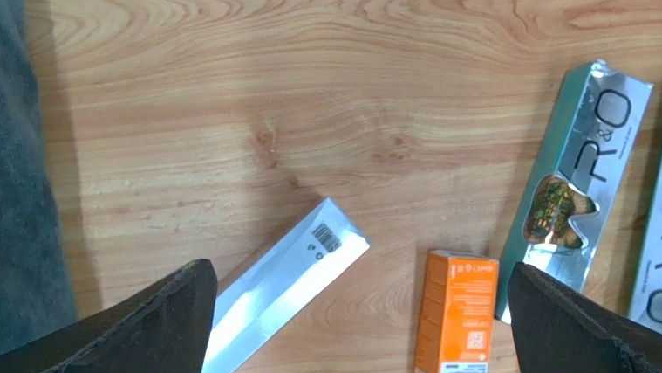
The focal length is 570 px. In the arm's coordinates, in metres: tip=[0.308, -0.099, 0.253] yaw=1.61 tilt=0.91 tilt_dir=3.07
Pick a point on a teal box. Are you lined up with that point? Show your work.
Teal box: pixel (552, 243)
Going straight down, the gripper lands at: (317, 246)
Error right in the image ~ 0.157 m
Error up in the image ~ 0.002 m
Image right, in the arm's axes = (cos(yaw), sin(yaw)) = (cos(1.61), sin(1.61)) = (-0.039, 0.999)
Image up, in the arm's axes = (-sin(yaw), cos(yaw)) = (-0.999, -0.039)
Move = error right * image right + error up * image up = 0.157 * (-0.039, 0.999) + 0.002 * (-0.999, -0.039) = (-0.008, 0.157) m
Target = tip + move = (0.308, -0.099) + (-0.008, 0.157) = (0.300, 0.058) m
Distance to move = sqrt((-0.008)**2 + 0.157**2) = 0.157 m
Lined up (within 0.02 m)? 0.157 >= 0.02, so no
